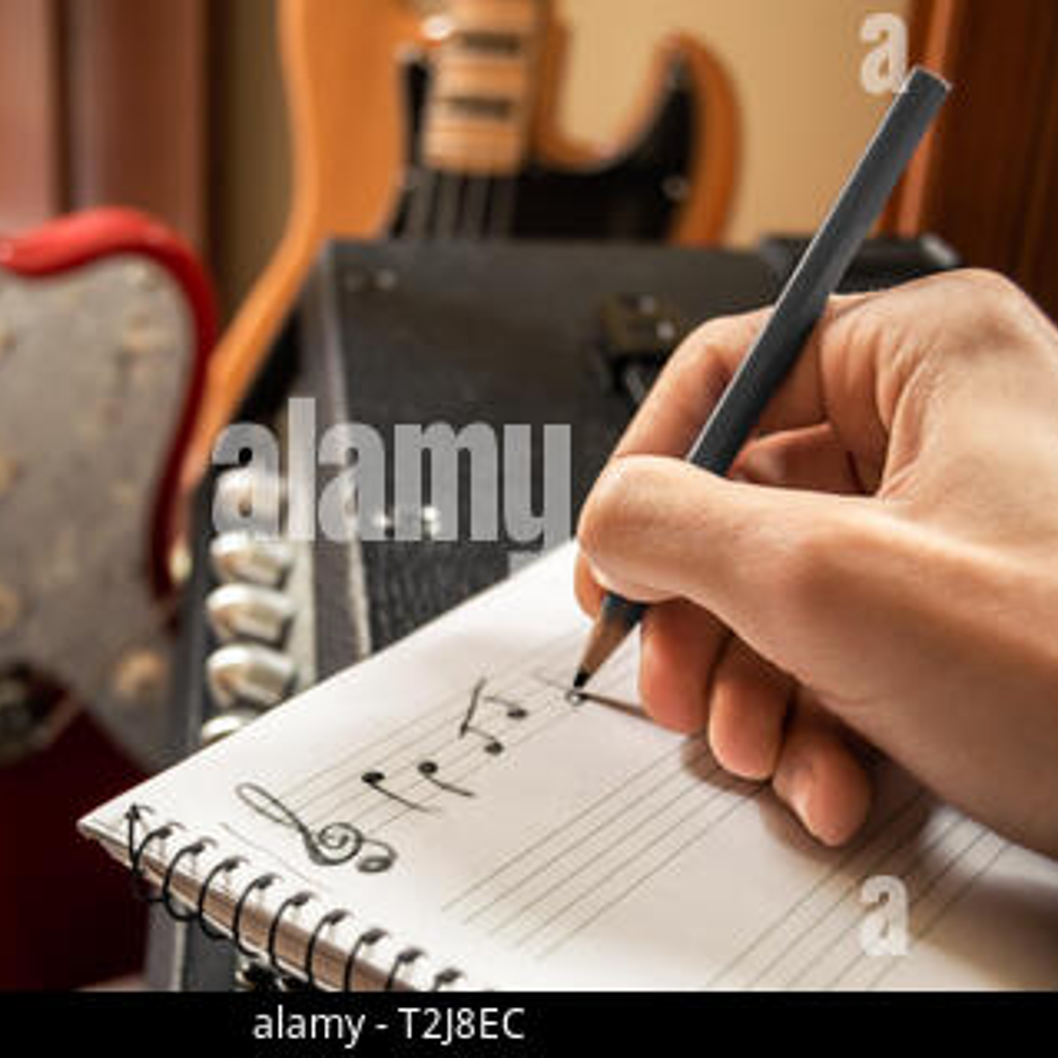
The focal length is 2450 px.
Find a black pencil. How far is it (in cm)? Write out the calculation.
Location: (794, 320)
Opposite edges: (575, 684), (933, 74)
Size in the image = √((933 − 575)² + (684 − 74)²) = 707 px
Physical size ≈ 15.7 cm
Distance from the camera = focal length × physical size ÷ size in the image = 2450 × 15.7 ÷ 707 = 54.4 cm
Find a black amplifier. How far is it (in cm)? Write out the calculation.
Location: (389, 426)
Opposite edges: (150, 930), (933, 240)
Size in the image = √((933 − 150)² + (930 − 240)²) = 1044 px
Physical size ≈ 30.9 cm
Distance from the camera = focal length × physical size ÷ size in the image = 2450 × 30.9 ÷ 1044 = 72.5 cm
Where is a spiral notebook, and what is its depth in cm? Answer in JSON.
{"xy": [578, 847], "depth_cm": 49.7}
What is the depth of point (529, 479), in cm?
68.1
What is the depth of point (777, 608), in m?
0.48
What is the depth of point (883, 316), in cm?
53.4
